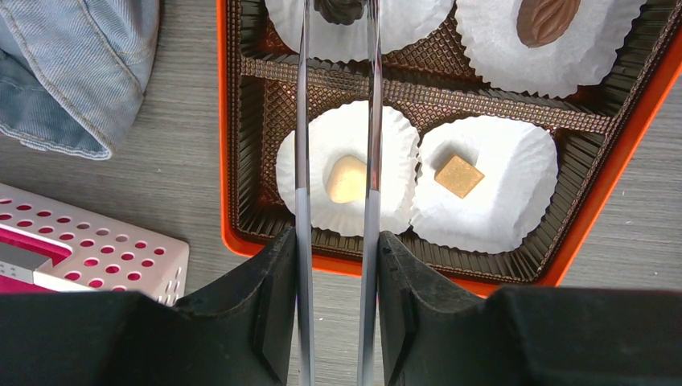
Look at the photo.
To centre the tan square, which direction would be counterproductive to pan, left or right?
left
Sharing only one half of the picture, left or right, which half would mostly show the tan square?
right
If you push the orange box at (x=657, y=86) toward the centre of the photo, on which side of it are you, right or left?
right
